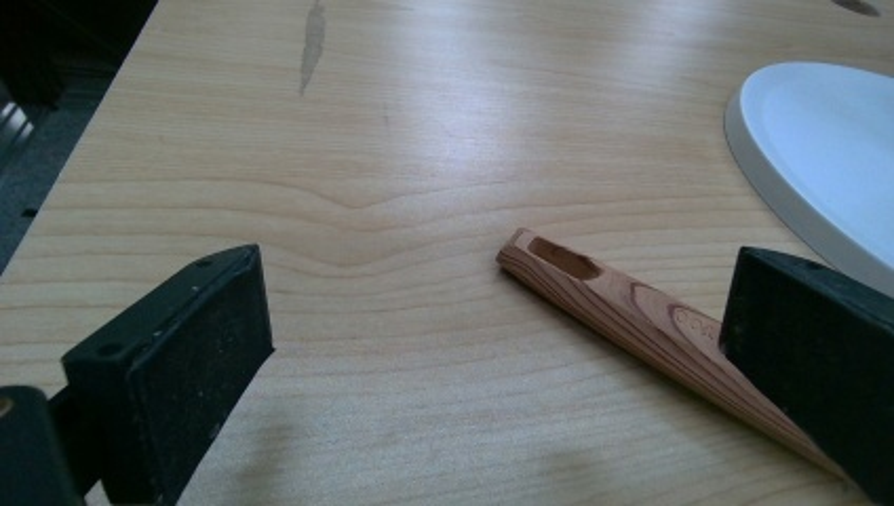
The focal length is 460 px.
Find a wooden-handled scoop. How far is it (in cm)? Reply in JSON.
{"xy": [703, 346], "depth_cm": 12.5}
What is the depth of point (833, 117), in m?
0.243
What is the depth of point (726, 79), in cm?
27.7
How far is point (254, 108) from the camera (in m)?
0.186
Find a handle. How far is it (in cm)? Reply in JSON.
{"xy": [669, 334], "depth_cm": 12.8}
